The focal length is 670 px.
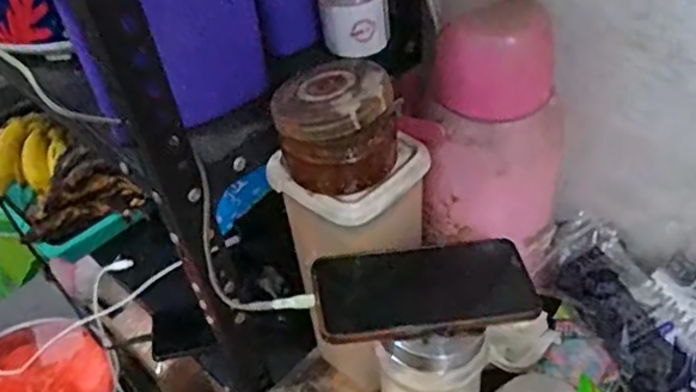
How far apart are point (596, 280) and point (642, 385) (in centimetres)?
8.9

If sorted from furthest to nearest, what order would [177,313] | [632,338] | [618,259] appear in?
[177,313]
[618,259]
[632,338]

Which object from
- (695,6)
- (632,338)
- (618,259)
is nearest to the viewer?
(695,6)

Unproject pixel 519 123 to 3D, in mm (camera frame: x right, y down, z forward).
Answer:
(128, -54, 500)

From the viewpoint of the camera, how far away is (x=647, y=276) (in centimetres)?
59.8

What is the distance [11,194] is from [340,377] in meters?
0.599

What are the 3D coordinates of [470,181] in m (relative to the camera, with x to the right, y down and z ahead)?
(0.100, -0.012, 0.546)

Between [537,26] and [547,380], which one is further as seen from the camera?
[547,380]

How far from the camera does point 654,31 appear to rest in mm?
494

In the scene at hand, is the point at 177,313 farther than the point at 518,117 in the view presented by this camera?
Yes

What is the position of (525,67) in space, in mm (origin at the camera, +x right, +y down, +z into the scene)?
(130, -94, 491)

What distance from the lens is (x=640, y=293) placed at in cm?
59.1

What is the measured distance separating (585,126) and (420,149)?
0.158m

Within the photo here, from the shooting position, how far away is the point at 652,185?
1.873 ft

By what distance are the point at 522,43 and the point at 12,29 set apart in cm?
43.7

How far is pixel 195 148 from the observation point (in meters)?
0.511

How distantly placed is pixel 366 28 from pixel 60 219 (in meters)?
0.556

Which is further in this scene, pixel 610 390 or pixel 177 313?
pixel 177 313

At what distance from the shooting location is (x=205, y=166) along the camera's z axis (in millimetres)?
511

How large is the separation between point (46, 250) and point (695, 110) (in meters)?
0.778

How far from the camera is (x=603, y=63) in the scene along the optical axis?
1.770ft

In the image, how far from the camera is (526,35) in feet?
1.600

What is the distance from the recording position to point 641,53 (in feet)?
1.681
